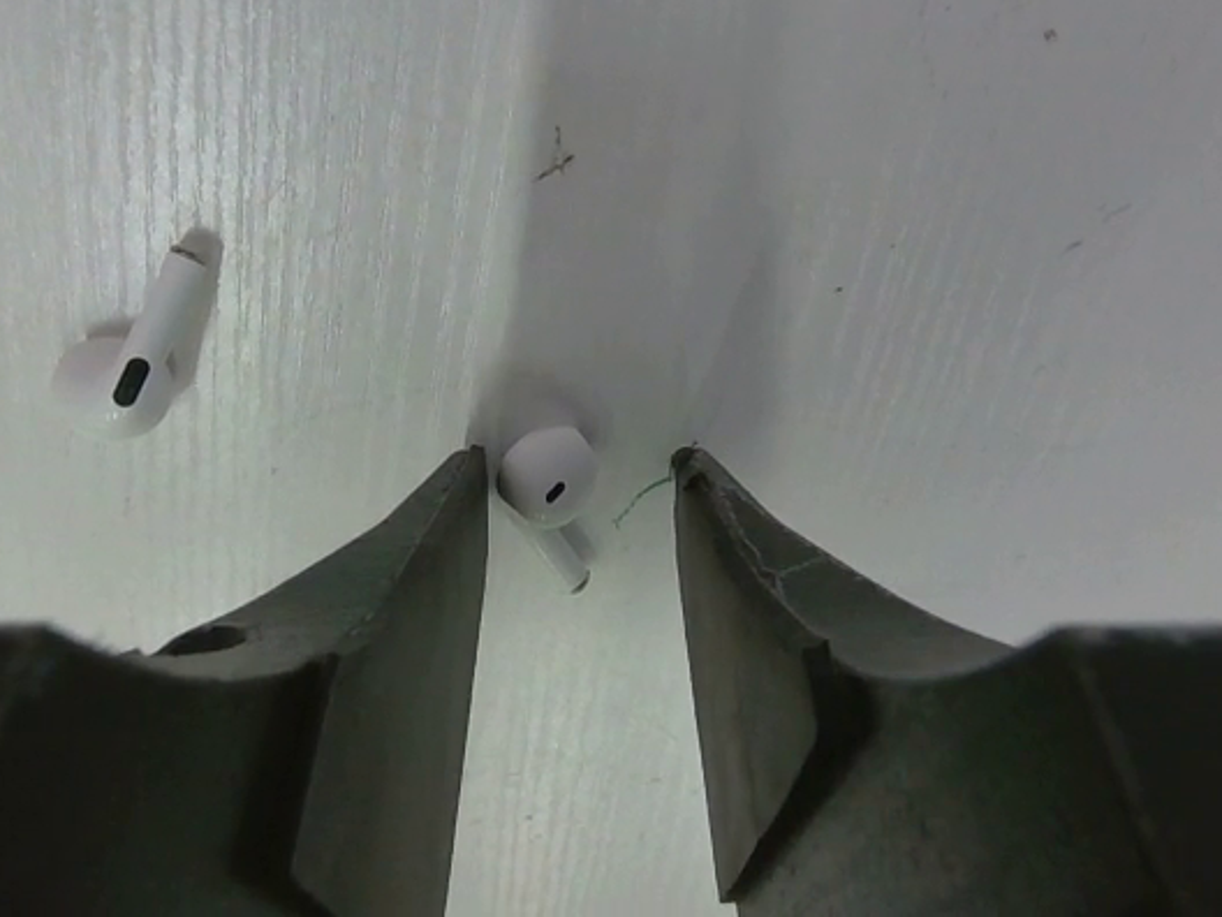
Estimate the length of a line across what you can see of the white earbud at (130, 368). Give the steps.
True size: about 2.6 cm
Opposite edges: (74, 424), (198, 303)
Size in pixels = sqrt((198 - 74)^2 + (424 - 303)^2) = 173 px
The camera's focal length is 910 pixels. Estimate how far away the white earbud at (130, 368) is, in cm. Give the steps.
Depth = focal length * true size / size in pixels = 910 * 2.6 / 173 = 13.7 cm
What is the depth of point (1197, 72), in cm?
12.9
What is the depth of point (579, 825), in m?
0.19
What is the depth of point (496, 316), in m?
0.14
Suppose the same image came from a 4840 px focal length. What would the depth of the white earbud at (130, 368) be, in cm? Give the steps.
Depth = focal length * true size / size in pixels = 4840 * 2.6 / 173 = 72.7 cm
